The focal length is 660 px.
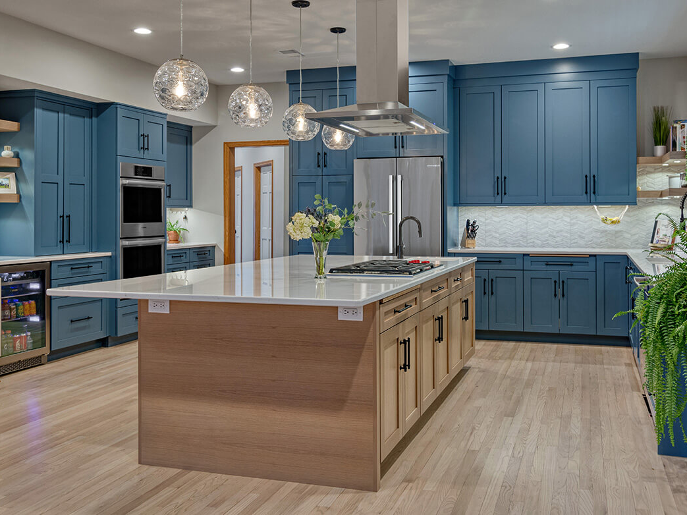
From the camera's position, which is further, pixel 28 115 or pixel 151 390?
pixel 28 115

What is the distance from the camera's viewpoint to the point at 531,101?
6.56 metres

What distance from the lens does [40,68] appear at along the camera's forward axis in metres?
5.47

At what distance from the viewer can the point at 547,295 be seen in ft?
20.7

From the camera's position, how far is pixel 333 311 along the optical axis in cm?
293

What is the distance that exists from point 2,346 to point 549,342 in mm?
4854

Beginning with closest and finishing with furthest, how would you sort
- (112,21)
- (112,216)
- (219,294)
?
(219,294) → (112,21) → (112,216)

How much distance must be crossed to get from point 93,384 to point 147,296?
7.50ft

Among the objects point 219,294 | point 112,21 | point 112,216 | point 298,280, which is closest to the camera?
point 219,294

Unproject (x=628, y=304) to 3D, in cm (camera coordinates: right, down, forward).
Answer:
(265, 44, 605)

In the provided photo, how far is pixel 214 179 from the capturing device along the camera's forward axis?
26.1 feet

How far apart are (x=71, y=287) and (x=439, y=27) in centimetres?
373

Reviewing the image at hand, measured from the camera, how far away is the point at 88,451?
347 centimetres

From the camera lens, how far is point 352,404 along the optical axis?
292 cm

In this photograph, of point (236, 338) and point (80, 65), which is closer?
point (236, 338)

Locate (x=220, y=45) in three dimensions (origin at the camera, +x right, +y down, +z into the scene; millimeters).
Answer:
(-1100, -1910, 5944)

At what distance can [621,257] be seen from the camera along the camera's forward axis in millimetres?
6092

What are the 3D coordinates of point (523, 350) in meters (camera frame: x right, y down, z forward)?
(1.67, 0.86, 6.05)

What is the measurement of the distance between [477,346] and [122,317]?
342cm

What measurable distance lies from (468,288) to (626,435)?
174 centimetres

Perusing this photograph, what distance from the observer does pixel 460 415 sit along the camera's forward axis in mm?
4028

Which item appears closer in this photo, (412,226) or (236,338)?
(236,338)

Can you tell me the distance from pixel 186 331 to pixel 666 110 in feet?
18.0
